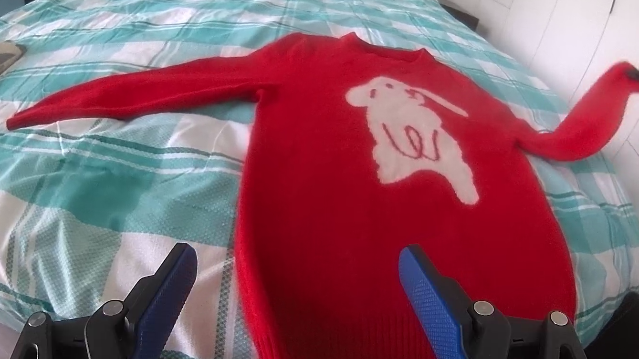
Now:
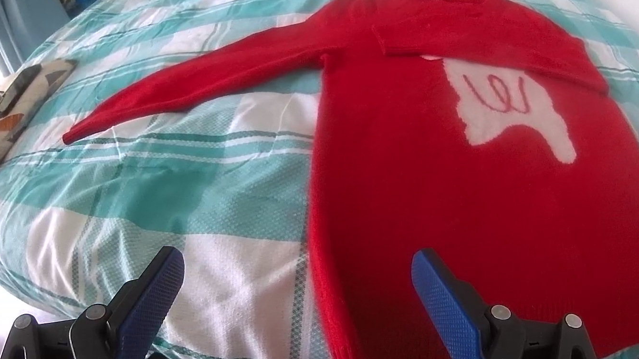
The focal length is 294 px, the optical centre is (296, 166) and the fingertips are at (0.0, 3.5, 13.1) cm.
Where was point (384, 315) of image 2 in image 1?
[299, 313]
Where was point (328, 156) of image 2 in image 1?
[256, 177]
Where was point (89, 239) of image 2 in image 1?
[27, 225]
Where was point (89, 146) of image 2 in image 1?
[32, 136]
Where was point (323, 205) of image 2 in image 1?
[250, 218]
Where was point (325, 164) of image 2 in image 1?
[253, 184]
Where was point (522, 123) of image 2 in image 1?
[430, 168]
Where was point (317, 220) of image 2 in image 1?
[244, 230]
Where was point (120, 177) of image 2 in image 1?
[62, 171]
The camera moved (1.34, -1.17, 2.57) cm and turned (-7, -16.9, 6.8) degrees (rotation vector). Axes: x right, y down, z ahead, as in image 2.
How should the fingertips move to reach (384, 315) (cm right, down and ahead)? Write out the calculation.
Match in image 1: (299, 313)
Lens distortion: too large to triangulate
Depth ≈ 12.5 cm
Right of the camera ≈ 4.3 cm
Down from the camera ≈ 7.2 cm
From the fingertips = (right, down, depth) - fingertips = (4.3, 7.2, 12.5) - (0.0, 3.5, 13.1) = (4.3, 3.7, -0.6) cm
Is that point where the fingertips would close? no
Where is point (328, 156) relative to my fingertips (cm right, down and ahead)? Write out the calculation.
Match in image 1: (256, 177)
Lens distortion: too large to triangulate
Depth ≈ 19.3 cm
Right of the camera = (x - centre x) * depth / focal length = (328 - 296) * 19.3 / 294 = 2.1 cm
Down from the camera = (y - centre y) * depth / focal length = (156 - 166) * 19.3 / 294 = -0.7 cm
From the fingertips = (right, down, depth) - fingertips = (2.1, -0.7, 19.3) - (0.0, 3.5, 13.1) = (2.1, -4.2, 6.2) cm
Is that point where the fingertips would close? no
